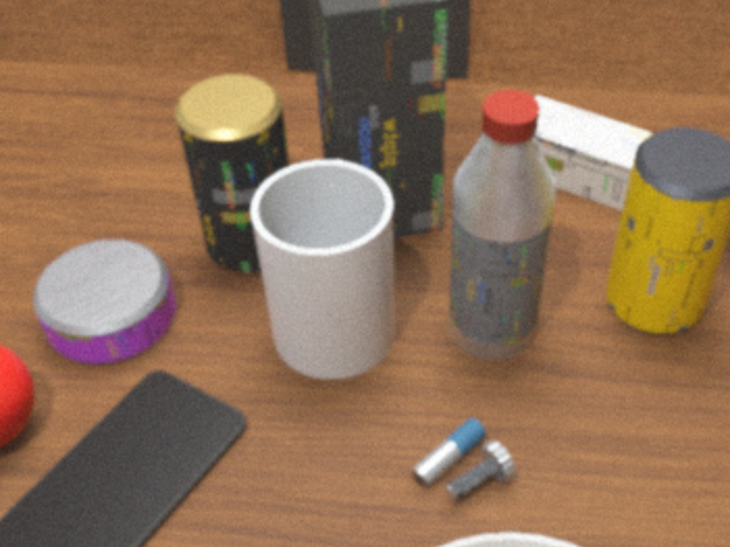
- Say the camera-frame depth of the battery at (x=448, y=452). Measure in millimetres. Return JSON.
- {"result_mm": 541}
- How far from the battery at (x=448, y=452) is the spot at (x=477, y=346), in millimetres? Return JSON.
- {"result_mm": 85}
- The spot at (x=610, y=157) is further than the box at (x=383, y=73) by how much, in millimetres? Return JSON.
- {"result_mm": 89}
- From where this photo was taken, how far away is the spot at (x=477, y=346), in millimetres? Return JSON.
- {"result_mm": 600}
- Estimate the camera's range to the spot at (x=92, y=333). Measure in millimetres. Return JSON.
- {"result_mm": 593}
